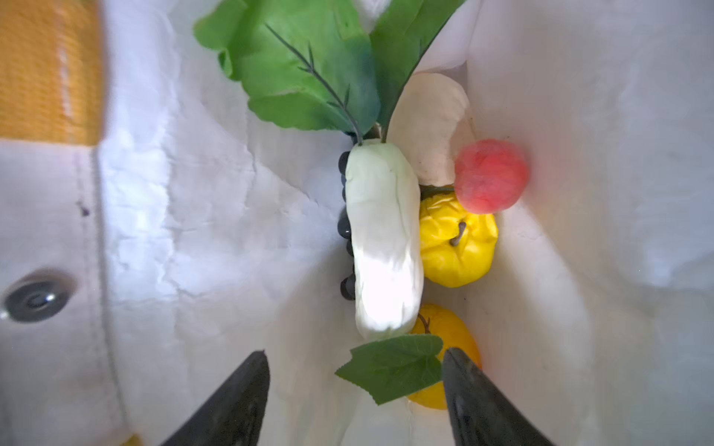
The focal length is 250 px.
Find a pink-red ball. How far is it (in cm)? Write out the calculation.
Pixel: (491, 181)
Endpoints: (492, 139), (492, 213)
Span in pixels = 213 − 139 = 74 px
Physical span ≈ 3.8 cm
Depth = focal length × physical span / span in pixels = 250 × 3.8 / 74 = 12.8 cm
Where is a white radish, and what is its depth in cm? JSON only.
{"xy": [386, 239], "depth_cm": 12.4}
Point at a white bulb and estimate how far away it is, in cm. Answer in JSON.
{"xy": [428, 123], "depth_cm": 15.7}
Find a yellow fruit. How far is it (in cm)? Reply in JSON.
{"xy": [456, 247], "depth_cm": 17.0}
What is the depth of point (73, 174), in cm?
8.2
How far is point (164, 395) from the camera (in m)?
0.108
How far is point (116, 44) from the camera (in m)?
0.076
